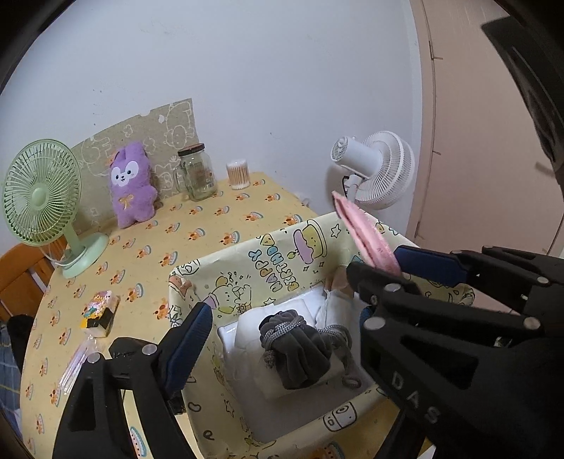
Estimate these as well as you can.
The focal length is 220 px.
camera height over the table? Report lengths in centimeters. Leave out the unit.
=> 19.5
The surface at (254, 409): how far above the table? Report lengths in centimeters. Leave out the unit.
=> 0.0
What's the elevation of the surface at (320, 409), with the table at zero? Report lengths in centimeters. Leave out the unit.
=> 0.0
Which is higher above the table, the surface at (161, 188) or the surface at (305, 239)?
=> surface at (305, 239)
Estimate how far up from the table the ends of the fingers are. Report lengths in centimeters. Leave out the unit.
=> 9.0
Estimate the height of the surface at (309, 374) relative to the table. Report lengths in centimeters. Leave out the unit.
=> 5.2
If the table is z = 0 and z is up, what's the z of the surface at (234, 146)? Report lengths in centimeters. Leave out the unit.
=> 9.7
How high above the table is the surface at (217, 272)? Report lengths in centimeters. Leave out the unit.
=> 7.9
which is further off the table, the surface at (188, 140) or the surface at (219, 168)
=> surface at (188, 140)
